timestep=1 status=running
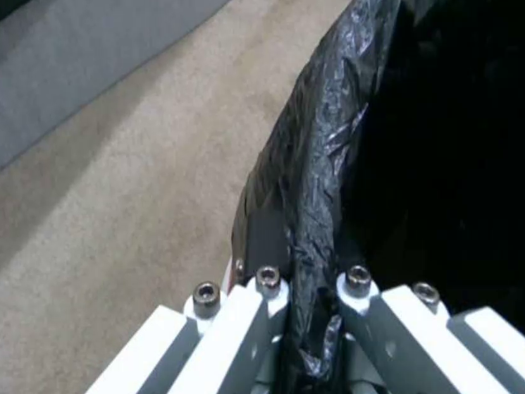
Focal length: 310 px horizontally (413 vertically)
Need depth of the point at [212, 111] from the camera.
The depth of the point at [212, 111] is 61.5 centimeters.
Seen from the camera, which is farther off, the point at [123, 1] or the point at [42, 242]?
Of the point at [123, 1] and the point at [42, 242], the one farther from the camera is the point at [123, 1].
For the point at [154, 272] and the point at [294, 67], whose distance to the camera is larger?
Of the point at [154, 272] and the point at [294, 67], the one with the larger depth is the point at [294, 67].
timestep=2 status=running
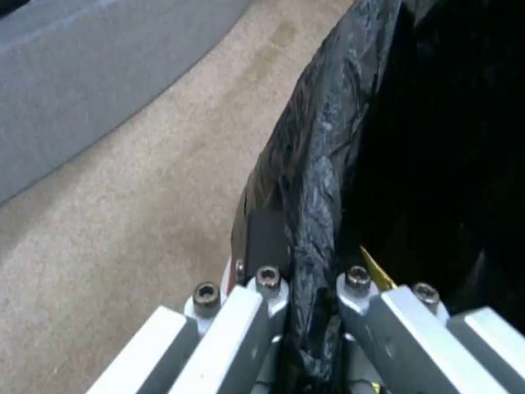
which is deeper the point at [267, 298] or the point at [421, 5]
Between the point at [267, 298] and the point at [421, 5], the more distant from the lens is the point at [421, 5].
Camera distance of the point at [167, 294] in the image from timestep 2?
Relative to the camera, the point at [167, 294] in the image from timestep 2 sits at a depth of 43.8 centimeters.
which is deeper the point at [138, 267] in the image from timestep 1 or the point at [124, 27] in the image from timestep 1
Of the pair the point at [138, 267] in the image from timestep 1 and the point at [124, 27] in the image from timestep 1, the one farther out is the point at [124, 27] in the image from timestep 1.
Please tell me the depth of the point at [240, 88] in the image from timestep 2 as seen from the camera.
From where the picture was taken, the point at [240, 88] in the image from timestep 2 is about 65.1 centimeters away.
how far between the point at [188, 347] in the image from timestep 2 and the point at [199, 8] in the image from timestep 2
Going straight from the point at [188, 347] in the image from timestep 2 to the point at [199, 8] in the image from timestep 2 covers 59.3 centimeters.
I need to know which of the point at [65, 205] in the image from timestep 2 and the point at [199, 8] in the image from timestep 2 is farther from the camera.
Of the point at [65, 205] in the image from timestep 2 and the point at [199, 8] in the image from timestep 2, the one sitting further away is the point at [199, 8] in the image from timestep 2.
